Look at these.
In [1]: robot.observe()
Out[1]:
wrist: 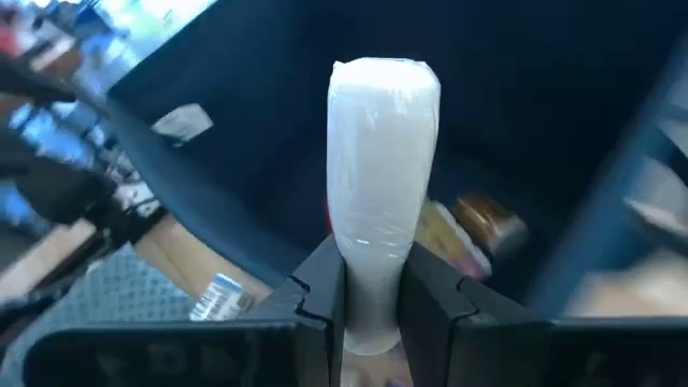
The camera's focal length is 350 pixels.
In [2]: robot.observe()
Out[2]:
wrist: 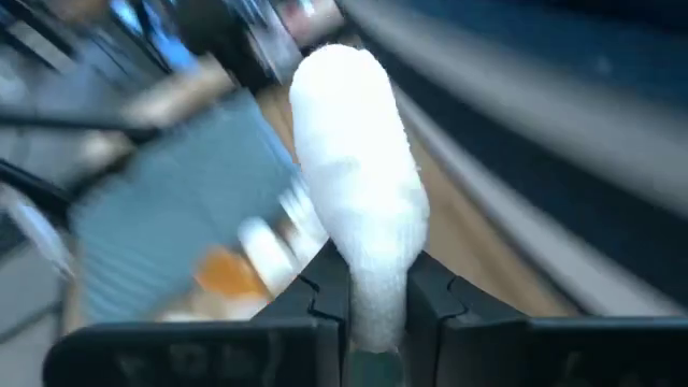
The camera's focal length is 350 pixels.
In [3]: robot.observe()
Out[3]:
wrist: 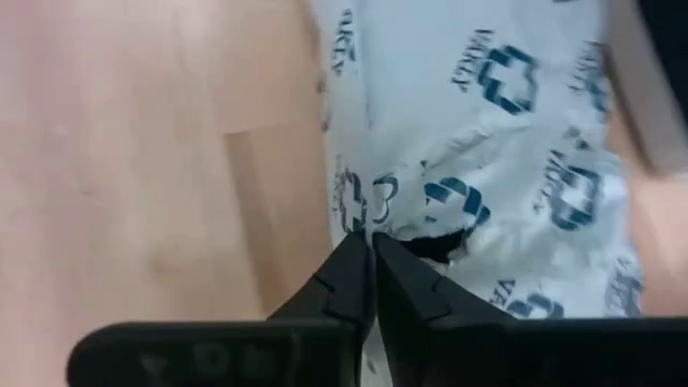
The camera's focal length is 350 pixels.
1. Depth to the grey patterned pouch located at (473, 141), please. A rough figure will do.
0.11 m
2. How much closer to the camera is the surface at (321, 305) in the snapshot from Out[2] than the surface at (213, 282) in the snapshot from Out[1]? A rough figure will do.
0.37 m
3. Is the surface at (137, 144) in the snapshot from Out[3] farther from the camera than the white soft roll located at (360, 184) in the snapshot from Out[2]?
Yes
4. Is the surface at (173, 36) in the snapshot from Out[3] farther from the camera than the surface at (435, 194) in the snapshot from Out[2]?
No
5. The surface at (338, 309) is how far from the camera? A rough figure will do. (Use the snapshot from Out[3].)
0.06 m
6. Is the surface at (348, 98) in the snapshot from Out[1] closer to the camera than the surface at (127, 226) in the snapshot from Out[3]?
Yes
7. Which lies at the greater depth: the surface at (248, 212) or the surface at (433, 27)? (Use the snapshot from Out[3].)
The surface at (248, 212)
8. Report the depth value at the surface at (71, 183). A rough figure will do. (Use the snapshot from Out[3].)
0.13 m
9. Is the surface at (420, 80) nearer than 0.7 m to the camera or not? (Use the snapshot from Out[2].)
Yes
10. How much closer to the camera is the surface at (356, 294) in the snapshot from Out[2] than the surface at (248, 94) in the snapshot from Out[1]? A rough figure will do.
0.33 m
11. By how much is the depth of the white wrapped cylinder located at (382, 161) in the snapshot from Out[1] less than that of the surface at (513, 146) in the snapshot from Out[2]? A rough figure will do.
0.27 m
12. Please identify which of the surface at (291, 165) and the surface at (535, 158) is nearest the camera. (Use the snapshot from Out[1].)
The surface at (535, 158)
